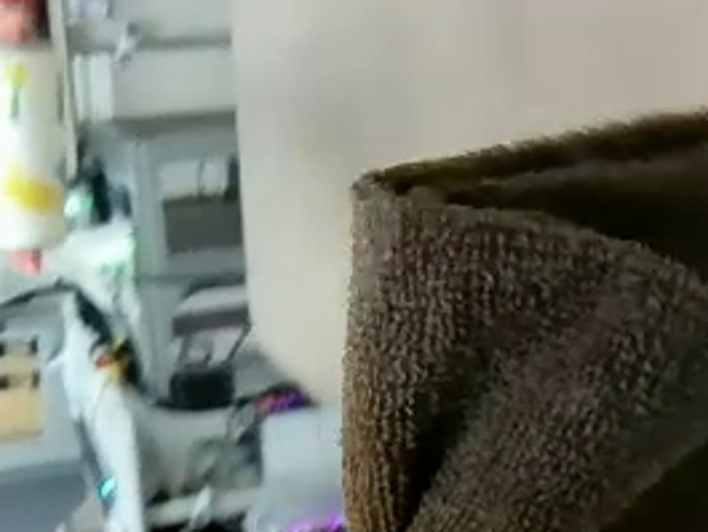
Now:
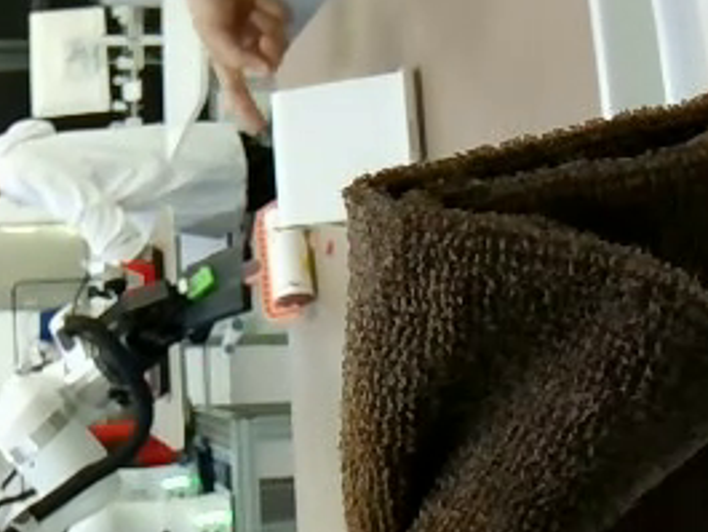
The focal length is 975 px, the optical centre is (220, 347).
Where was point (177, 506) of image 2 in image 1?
[70, 243]
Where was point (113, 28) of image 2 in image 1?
out of view
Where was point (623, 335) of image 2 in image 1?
on the gripper
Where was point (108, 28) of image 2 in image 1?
out of view
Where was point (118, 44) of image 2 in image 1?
out of view
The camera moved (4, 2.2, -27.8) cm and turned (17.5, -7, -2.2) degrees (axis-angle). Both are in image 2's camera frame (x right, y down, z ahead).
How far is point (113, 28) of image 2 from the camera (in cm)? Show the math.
In image 1: out of view, so can't triangulate
Estimated depth: about 489.2 cm
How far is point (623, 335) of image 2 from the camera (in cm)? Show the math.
In image 1: it moves with the camera, so can't triangulate
Estimated depth: about 10.4 cm
